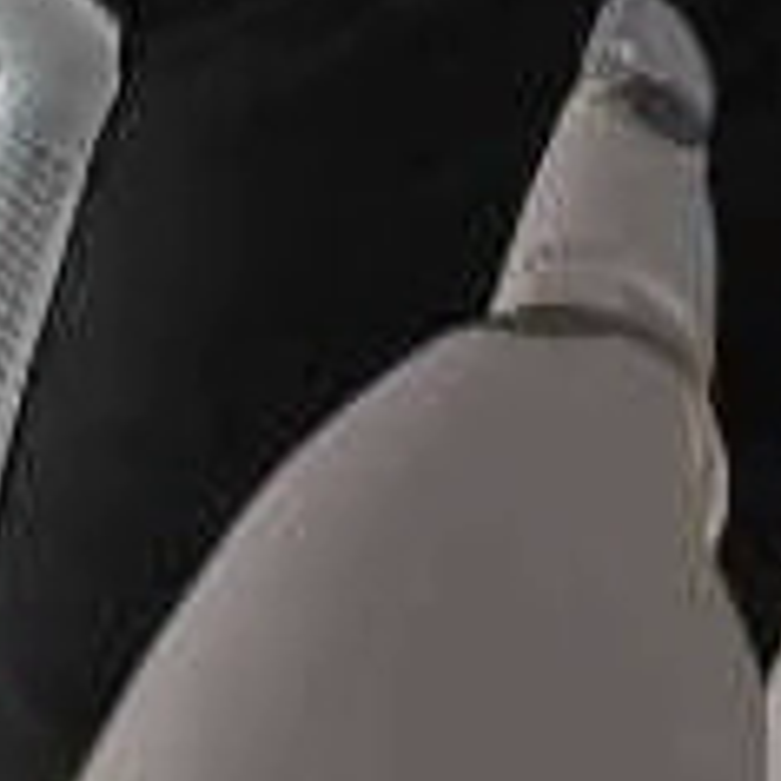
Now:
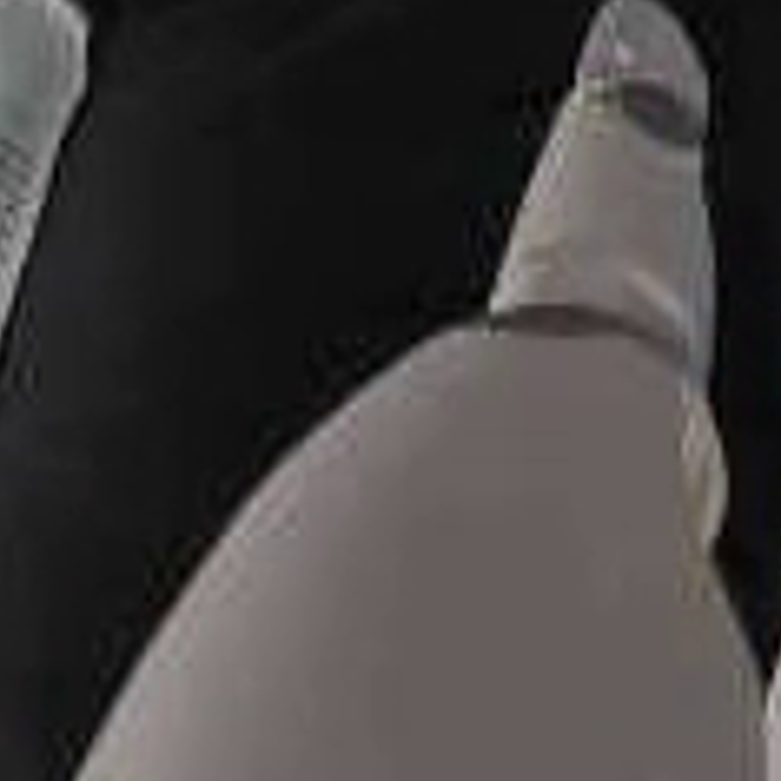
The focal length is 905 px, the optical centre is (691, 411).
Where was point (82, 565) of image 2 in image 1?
[117, 568]
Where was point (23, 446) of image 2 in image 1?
[58, 450]
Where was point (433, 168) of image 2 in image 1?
[465, 166]
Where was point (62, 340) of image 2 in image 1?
[97, 344]
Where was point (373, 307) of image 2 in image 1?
[406, 306]
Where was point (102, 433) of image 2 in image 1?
[137, 436]
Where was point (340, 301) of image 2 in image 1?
[373, 300]
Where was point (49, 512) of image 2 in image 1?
[84, 516]
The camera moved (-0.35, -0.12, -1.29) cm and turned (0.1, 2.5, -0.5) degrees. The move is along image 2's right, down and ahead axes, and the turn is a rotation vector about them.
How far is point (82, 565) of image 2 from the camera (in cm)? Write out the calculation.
In image 1: (117, 568)
Lens distortion: too large to triangulate
Estimated depth ≈ 104.6 cm
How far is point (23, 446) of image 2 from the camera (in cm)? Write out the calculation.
In image 1: (58, 450)
Lens distortion: too large to triangulate
Estimated depth ≈ 119.8 cm
